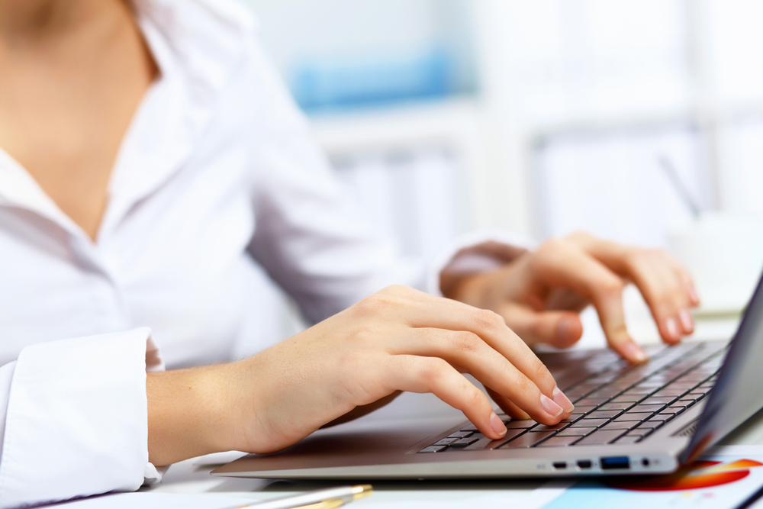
Along the camera's viewing axis, the laptop keyboard at pixel 611,404 is 21.5 inches out.
The actual distance between the shirt cuff at pixel 477,255 and the shirt sleeve at pixel 310,212 is close to 4.9 inches.
Between the laptop keyboard at pixel 611,404 and the point at 114,98, the distance is 14.8 inches.
distance from the point at 79,268 to the point at 268,305 is roughly 12.9 inches
From the viewpoint of this photo, the shirt sleeve at pixel 310,212 is 34.3 inches away.
Of the point at 79,268 and the shirt cuff at pixel 477,255, the more remote from the camera is the shirt cuff at pixel 477,255.
The camera sees the point at 1,320 at a depth of 26.0 inches.
